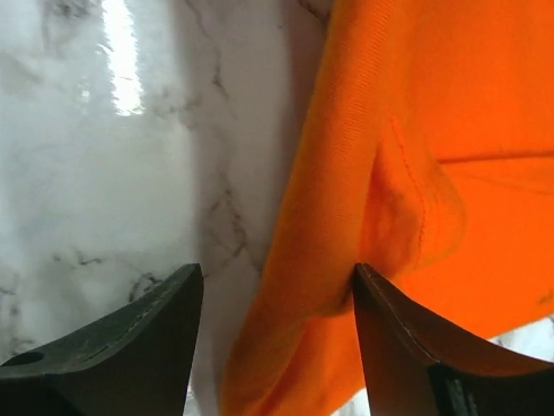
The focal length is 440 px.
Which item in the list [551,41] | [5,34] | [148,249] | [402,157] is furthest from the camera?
[551,41]

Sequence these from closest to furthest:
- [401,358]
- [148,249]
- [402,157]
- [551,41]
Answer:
[401,358]
[148,249]
[402,157]
[551,41]

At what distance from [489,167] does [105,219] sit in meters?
0.167

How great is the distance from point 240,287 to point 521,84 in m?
0.171

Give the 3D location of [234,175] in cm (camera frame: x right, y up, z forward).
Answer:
(-1.5, 1.1, 16.0)

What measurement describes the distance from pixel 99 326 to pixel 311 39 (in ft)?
0.415

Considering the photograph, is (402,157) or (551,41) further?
(551,41)

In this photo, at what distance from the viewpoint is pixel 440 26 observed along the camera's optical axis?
18.8 centimetres

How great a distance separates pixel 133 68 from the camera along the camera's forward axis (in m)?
0.142

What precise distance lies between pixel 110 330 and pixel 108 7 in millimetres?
99

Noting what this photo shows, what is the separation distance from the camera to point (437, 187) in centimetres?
18.2

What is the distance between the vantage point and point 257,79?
0.527 ft

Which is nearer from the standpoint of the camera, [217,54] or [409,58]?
[217,54]

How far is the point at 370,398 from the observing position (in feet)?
0.394

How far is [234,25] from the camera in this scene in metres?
0.155

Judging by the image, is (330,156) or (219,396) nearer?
(330,156)

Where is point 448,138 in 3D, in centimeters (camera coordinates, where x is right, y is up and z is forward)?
(7.7, 3.1, 19.6)

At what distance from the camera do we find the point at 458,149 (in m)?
0.199

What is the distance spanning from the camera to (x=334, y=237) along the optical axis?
5.41 inches

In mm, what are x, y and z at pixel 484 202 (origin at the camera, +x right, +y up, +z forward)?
(100, 2, 209)

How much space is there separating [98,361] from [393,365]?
5.8 cm

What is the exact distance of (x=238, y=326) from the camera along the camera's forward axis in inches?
6.51

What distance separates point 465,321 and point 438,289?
0.027m
